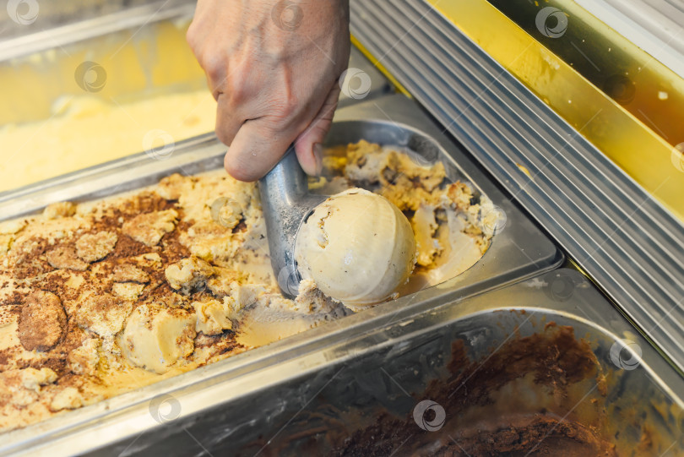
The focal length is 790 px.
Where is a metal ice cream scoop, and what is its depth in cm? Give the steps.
Pixel: (286, 215)
Endpoints: (285, 293), (290, 146)
Apparent size = √((290 − 285)² + (293 − 146)²) = 147 px
Physical size ≈ 7.0 cm
Depth = focal length × physical size / apparent size = 790 × 7.0 / 147 = 37.6 cm
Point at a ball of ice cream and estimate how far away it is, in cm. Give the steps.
Pixel: (356, 247)
Endpoints: (295, 241), (415, 255)
Apparent size = √((415 − 295)² + (255 − 241)²) = 121 px
Physical size ≈ 5.4 cm
Depth = focal length × physical size / apparent size = 790 × 5.4 / 121 = 35.3 cm
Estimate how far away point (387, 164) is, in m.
0.417
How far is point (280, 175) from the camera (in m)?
0.378
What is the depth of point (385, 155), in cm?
42.2
